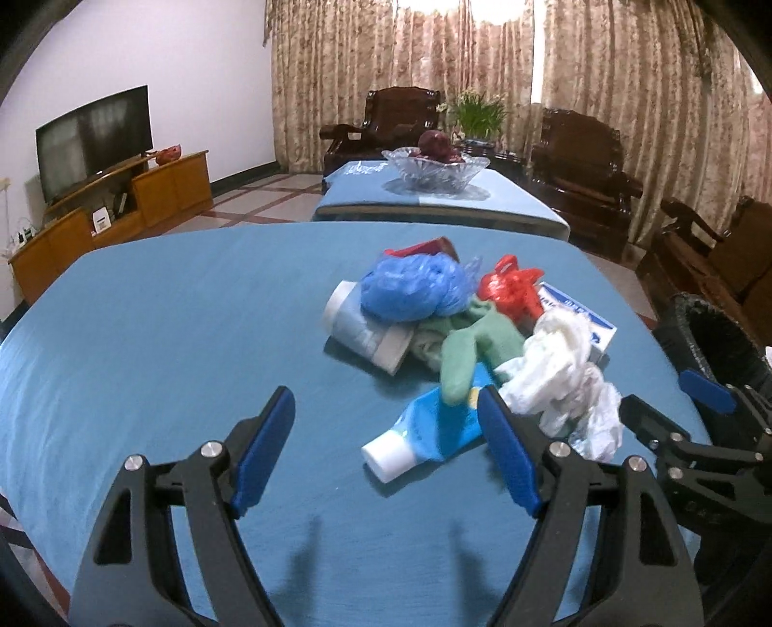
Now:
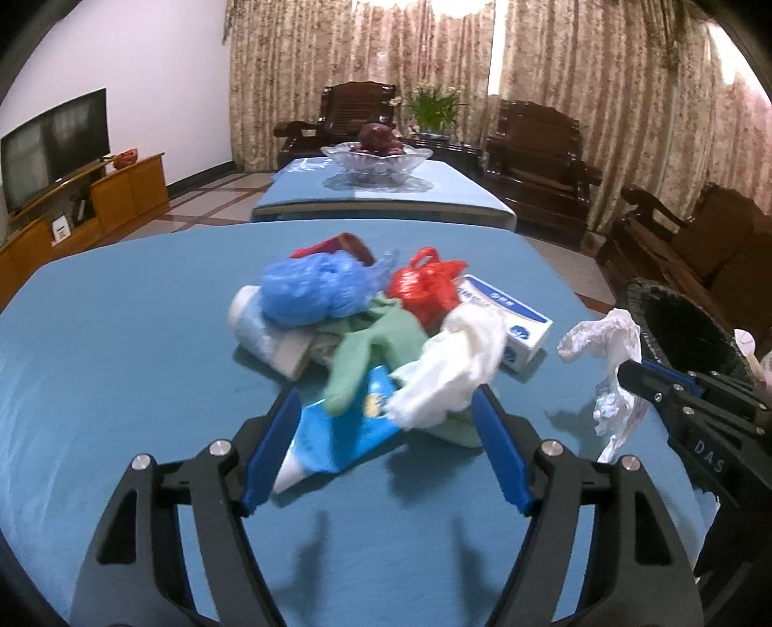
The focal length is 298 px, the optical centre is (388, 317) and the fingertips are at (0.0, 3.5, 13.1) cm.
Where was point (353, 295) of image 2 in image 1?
[459, 295]
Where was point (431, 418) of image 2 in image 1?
[540, 405]
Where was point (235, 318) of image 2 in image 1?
[333, 312]
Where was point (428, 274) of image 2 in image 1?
[514, 280]
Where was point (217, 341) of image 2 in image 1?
[303, 333]
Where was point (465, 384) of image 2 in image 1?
[565, 376]
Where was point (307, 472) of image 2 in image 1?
[419, 460]
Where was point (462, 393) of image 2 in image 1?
[563, 384]
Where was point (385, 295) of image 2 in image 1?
[478, 298]
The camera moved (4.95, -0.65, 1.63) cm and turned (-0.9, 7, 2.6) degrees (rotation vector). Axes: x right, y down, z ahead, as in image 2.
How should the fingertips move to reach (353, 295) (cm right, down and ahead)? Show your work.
Match in image 1: (459, 295)
Lens distortion: small
Without the rotation = (459, 295) rotated by (0.9, -7, -2.6) degrees = (420, 288)
Parallax in x = 420 − 353 = 67 px
Pixels from centre = 420 − 388 = 32 px
Depth = (focal length × move right − pixels from centre × move ahead) ÷ parallax = (298 × 4.95 − 32 × 1.63) ÷ 67 = (1475.1 − 52.16) ÷ 67 = 1422.94 ÷ 67 = 21.2 cm
Right of the camera = (x − centre x) × depth ÷ focal length = (353 − 388) × 21.2 ÷ 298 = -2.5 cm
Down from the camera = (y − centre y) × depth ÷ focal length = (295 − 317) × 21.2 ÷ 298 = -1.6 cm
From the fingertips = (right, down, depth) − fingertips = (-2.5, -1.6, 21.2) − (0.0, 3.5, 13.1) = (-2.5, -5.1, 8.1) cm
Is that point where the fingertips would close? no
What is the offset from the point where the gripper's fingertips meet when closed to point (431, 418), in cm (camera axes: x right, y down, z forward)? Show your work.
Match in image 1: (540, 405)
Lens distortion: too large to triangulate
Estimated depth ≈ 14.4 cm
Right of the camera ≈ 2.2 cm
Down from the camera ≈ 5.2 cm
From the fingertips = (right, down, depth) − fingertips = (2.2, 5.2, 14.4) − (0.0, 3.5, 13.1) = (2.2, 1.7, 1.3) cm
Is that point where the fingertips would close? no
